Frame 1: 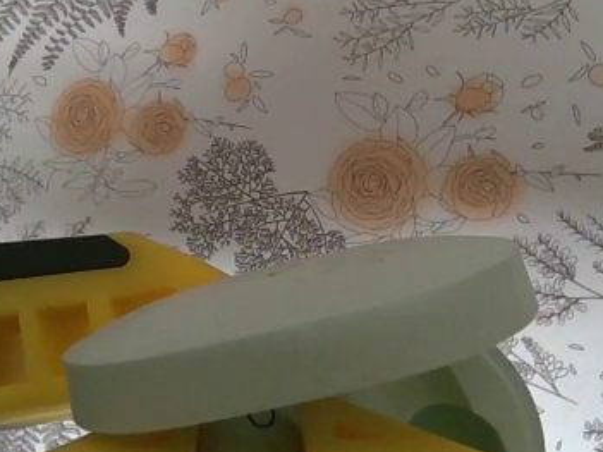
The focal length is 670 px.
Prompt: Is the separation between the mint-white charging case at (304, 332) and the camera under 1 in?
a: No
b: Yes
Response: a

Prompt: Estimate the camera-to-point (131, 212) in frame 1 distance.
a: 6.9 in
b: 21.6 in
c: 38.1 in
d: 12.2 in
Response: d

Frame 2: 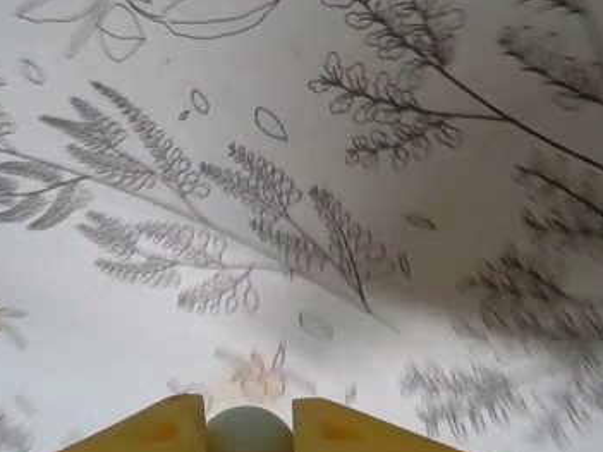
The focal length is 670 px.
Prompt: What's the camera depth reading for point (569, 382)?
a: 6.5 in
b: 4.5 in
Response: b

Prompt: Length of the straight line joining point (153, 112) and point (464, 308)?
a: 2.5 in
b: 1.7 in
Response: a

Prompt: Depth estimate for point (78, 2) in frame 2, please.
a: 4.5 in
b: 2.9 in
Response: a

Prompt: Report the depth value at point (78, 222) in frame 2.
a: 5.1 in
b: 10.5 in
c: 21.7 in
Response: a

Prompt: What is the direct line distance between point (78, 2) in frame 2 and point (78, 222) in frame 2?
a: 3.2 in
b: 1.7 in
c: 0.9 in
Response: b

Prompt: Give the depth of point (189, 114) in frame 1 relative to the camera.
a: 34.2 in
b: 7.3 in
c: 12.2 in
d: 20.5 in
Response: c

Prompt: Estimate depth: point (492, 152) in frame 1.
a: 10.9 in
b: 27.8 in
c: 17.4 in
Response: a

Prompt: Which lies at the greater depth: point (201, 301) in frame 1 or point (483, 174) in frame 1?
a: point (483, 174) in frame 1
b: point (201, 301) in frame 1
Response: a

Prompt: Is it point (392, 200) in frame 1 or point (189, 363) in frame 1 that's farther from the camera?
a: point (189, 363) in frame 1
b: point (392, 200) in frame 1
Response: b

